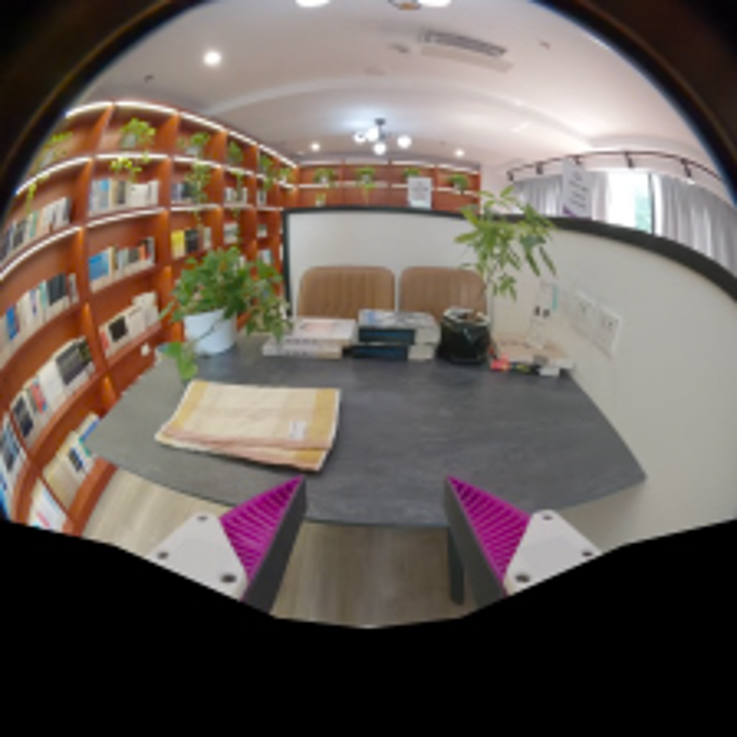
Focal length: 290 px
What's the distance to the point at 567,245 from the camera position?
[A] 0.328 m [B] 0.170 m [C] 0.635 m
C
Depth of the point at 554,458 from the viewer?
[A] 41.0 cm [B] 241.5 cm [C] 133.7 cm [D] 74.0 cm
A
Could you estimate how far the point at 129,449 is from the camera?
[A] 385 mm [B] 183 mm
A
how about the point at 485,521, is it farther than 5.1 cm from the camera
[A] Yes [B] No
A
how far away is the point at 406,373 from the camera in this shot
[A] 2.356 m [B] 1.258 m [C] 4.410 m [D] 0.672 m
D
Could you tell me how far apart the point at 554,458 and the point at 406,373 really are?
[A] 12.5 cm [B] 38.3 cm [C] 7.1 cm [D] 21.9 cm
B
